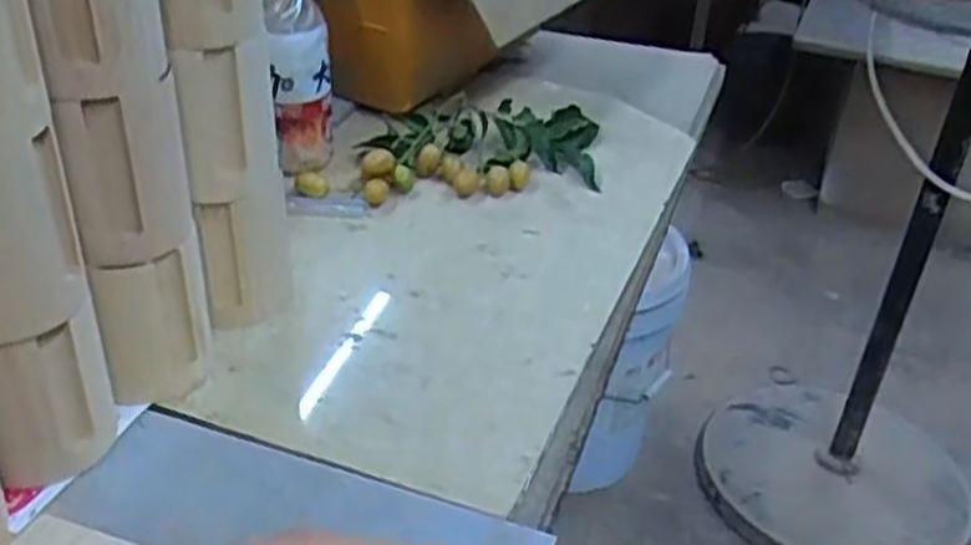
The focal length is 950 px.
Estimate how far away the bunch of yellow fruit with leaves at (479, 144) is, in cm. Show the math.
Edge pixels: (353, 146), (595, 164)
Real span ≈ 21.3 cm
Span in pixels = sqrt((595 - 353)^2 + (164 - 146)^2) = 243 px
Depth = focal length * real span / span in pixels = 950 * 21.3 / 243 = 83.3 cm
